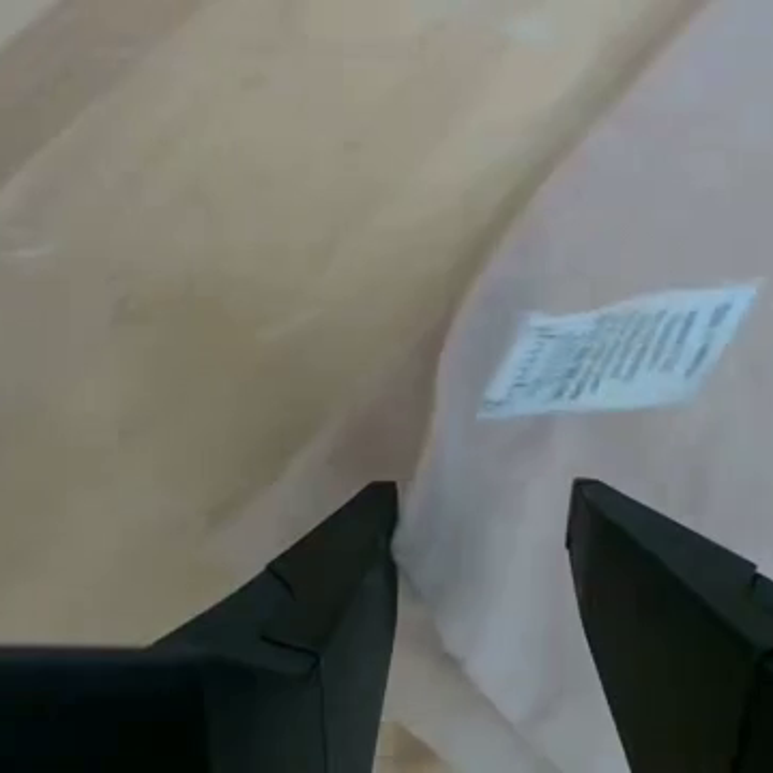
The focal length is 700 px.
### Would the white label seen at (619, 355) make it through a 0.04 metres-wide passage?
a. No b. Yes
b. Yes

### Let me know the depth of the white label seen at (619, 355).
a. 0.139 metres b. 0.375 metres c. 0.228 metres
a. 0.139 metres

